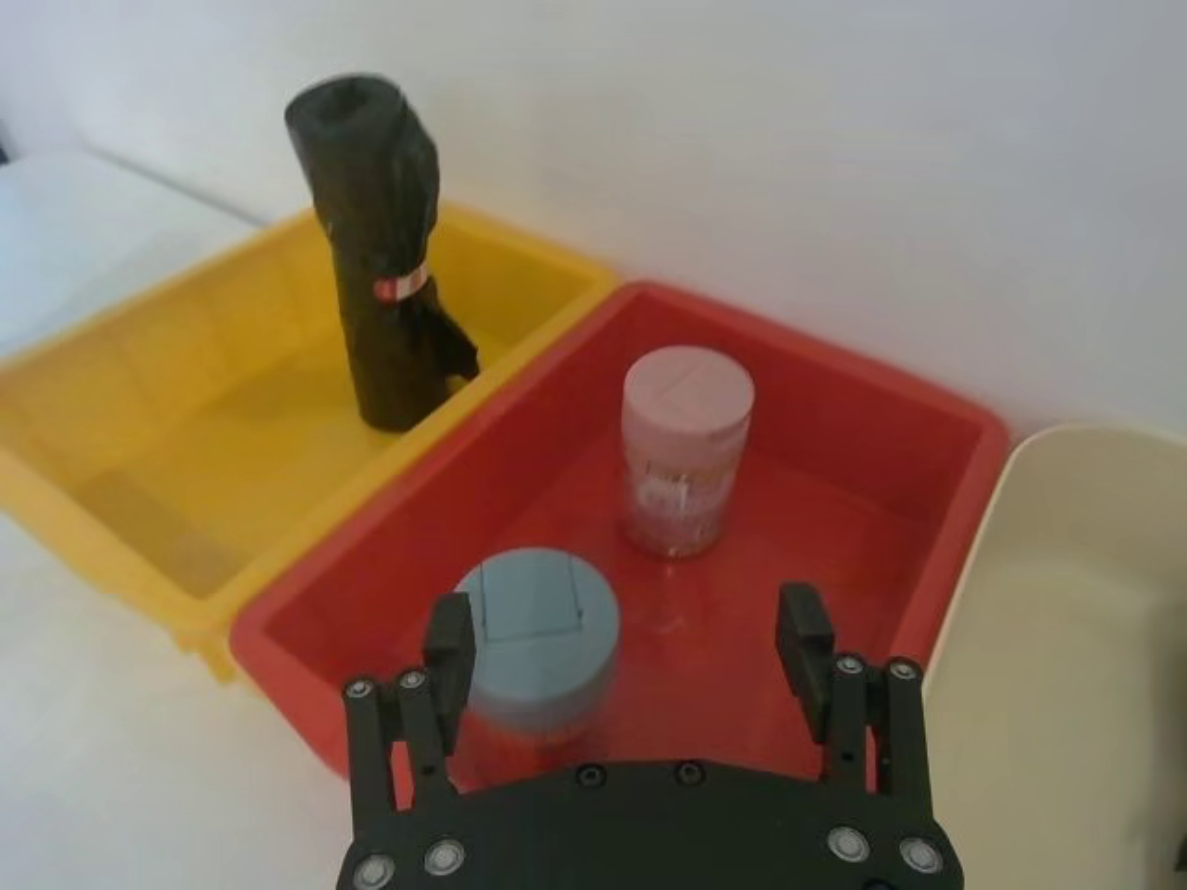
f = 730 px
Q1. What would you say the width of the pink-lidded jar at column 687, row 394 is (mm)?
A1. roughly 45 mm

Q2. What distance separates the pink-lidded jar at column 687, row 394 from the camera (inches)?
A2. roughly 10.9 in

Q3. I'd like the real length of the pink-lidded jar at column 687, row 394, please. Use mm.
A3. roughly 89 mm

